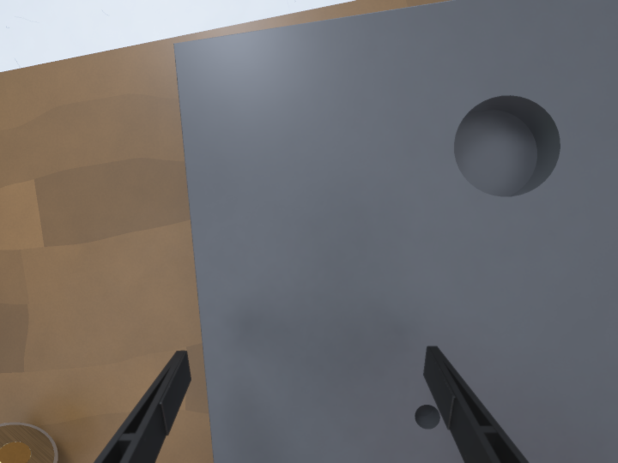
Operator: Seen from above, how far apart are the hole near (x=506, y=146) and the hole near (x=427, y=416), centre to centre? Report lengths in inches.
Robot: 3.9 inches
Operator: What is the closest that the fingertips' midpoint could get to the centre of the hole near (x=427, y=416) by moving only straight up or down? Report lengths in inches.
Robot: 1.9 inches
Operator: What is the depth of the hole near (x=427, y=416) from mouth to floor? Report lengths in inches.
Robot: 0.3 inches
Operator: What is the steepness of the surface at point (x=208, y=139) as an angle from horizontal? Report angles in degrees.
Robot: 0°
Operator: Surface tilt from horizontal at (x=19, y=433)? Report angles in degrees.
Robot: 90°
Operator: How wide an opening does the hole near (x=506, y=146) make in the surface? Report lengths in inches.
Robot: 1.4 inches
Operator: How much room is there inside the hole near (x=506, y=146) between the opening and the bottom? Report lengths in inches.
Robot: 0.6 inches
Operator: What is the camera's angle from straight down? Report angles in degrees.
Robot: 5°
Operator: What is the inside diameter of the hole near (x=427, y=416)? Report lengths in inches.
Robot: 0.3 inches
